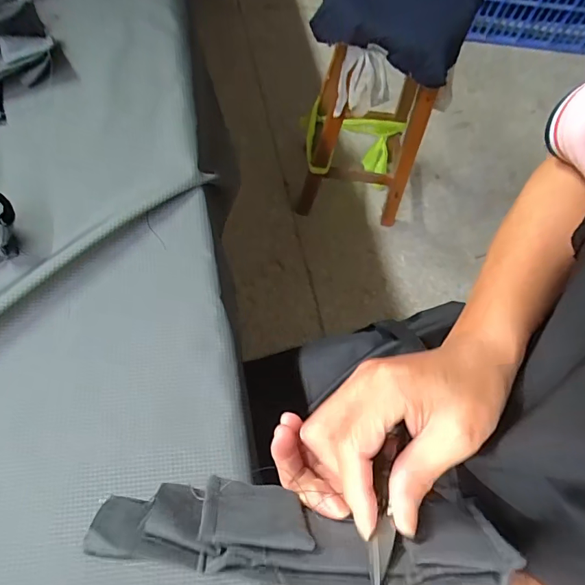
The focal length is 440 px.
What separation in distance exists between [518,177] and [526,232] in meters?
1.433

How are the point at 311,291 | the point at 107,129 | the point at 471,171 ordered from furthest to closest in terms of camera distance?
the point at 471,171
the point at 311,291
the point at 107,129

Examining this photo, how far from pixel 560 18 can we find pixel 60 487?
6.525 ft

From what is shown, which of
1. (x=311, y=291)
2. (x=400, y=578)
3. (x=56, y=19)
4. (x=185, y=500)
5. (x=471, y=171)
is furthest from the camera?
(x=471, y=171)

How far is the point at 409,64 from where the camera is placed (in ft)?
2.733

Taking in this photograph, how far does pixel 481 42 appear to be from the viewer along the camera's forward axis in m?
1.614

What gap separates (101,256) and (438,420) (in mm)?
302

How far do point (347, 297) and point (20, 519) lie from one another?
1105 mm

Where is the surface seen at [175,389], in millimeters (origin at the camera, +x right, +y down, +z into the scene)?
(-93, 78, 344)

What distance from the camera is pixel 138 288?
375mm

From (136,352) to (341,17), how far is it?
0.762 metres

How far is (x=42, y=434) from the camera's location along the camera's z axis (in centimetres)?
31.9

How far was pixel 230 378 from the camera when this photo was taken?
353mm

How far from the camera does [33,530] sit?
292 millimetres

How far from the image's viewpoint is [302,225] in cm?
139.7

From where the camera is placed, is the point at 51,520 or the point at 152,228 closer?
the point at 51,520

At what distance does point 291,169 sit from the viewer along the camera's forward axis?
1.567m

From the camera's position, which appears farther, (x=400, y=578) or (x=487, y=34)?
(x=487, y=34)

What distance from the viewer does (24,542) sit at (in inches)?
11.36

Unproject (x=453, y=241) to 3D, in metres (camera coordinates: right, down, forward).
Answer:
(0.498, -0.156, 1.424)

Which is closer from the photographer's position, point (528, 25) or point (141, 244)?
point (141, 244)

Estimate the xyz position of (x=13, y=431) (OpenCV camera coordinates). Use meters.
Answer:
(-0.210, 0.104, 0.316)

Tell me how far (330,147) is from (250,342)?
0.570 metres
